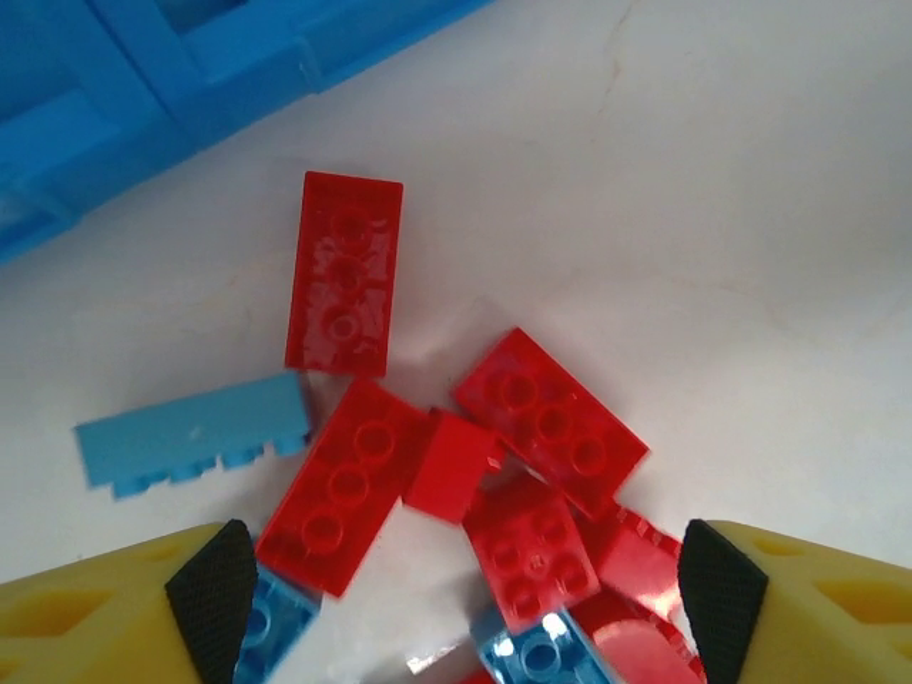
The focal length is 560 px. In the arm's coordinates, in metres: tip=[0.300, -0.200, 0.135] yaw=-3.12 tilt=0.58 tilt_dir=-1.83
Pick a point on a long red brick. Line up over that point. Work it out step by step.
Long red brick: at (344, 271)
Spot straight below the gripper: (419, 482)
Gap right in the picture ~ -0.024 m
Gap up in the picture ~ 0.067 m
Picture right, in the arm's axes = (cos(yaw), sin(yaw)) = (cos(-3.12), sin(-3.12)) = (-1.000, -0.022)
Picture up, in the arm's axes = (-sin(yaw), cos(yaw)) = (0.022, -1.000)
Move = gap right * picture right + gap up * picture up = -0.024 * (-1.000, -0.022) + 0.067 * (0.022, -1.000) = (0.025, -0.066) m
New position = tip + move = (0.300, -0.200) + (0.025, -0.066) = (0.325, -0.266) m
Distance to move = sqrt(0.025**2 + (-0.066)**2) = 0.071 m
Lined up to begin with (within 0.02 m)? 0.071 >= 0.02, so no
